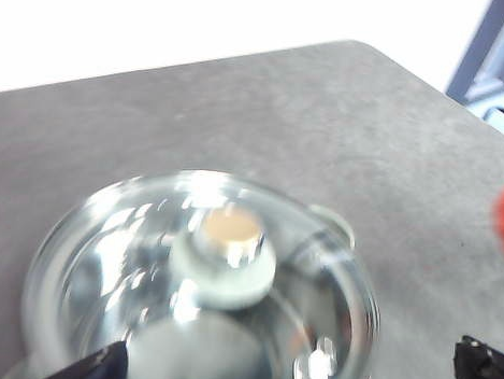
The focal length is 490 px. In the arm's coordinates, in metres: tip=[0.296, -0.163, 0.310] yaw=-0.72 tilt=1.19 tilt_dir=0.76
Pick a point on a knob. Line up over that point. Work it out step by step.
Knob: pixel (225, 250)
Where the gripper would land: below the picture
Offset right in the picture ≈ -0.021 m
Offset up in the picture ≈ 0.147 m
Picture right, in the arm's axes = (cos(yaw), sin(yaw)) = (cos(-0.72), sin(-0.72)) = (0.752, -0.659)
Picture up, in the arm's axes = (-sin(yaw), cos(yaw)) = (0.659, 0.752)
Move = offset right × picture right + offset up × picture up = -0.021 × (0.752, -0.659) + 0.147 × (0.659, 0.752) = (0.081, 0.124) m
New position = tip + move = (0.296, -0.163) + (0.081, 0.124) = (0.377, -0.039) m
Length of the move = √(0.081² + 0.124²) = 0.148 m
Already lined up (within 0.02 m)? 0.148 ≥ 0.02, so no
